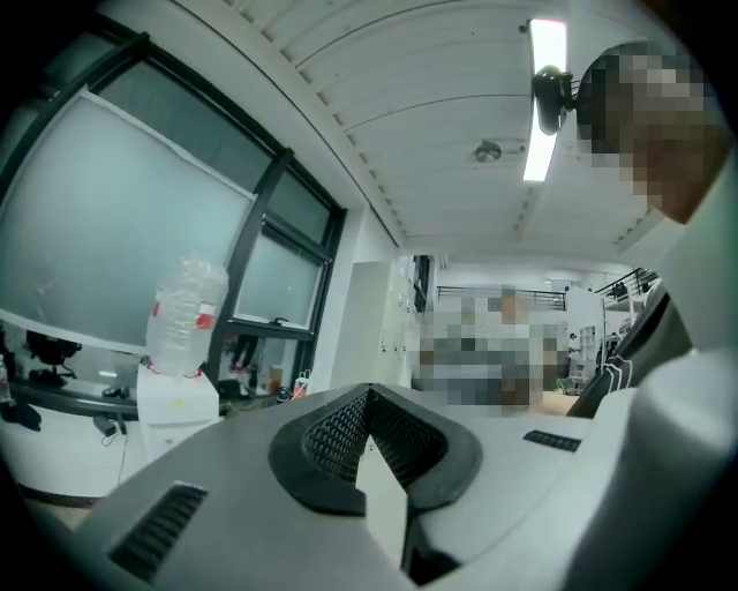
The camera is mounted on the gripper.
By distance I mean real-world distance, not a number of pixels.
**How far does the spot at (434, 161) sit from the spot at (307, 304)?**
approx. 6 feet

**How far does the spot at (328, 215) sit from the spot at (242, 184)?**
approx. 3 feet

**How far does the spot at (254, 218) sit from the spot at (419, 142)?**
approx. 5 feet

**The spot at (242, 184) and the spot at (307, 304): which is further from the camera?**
the spot at (307, 304)

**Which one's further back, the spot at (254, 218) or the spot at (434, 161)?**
the spot at (434, 161)

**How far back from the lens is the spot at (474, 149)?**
approx. 4 feet

